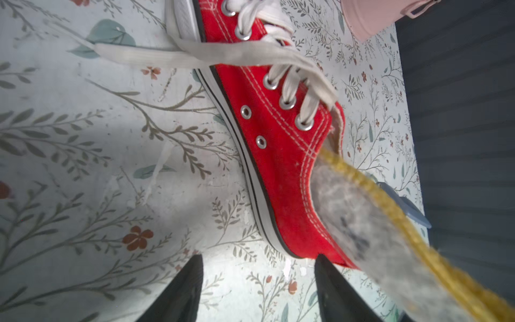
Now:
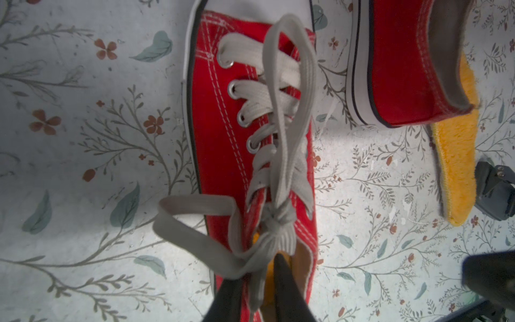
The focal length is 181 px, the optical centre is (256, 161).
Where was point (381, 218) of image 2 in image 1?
[273, 280]
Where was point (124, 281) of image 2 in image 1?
out of view
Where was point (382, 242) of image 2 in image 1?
[282, 311]
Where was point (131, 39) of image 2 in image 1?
out of view
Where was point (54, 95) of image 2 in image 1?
out of view
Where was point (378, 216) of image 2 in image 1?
[268, 279]
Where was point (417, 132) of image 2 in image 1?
hidden
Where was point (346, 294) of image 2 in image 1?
out of view
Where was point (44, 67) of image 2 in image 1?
out of view
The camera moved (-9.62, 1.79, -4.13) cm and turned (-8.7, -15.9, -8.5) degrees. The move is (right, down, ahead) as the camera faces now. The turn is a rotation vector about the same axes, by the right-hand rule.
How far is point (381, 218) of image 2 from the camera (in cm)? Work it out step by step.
Match in image 1: (273, 280)
Lens distortion: small, but non-square pixels can throw off triangulation
Depth ≈ 20.8 cm
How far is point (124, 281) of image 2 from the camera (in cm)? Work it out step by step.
Match in image 1: out of view, so can't triangulate
Depth ≈ 12.9 cm
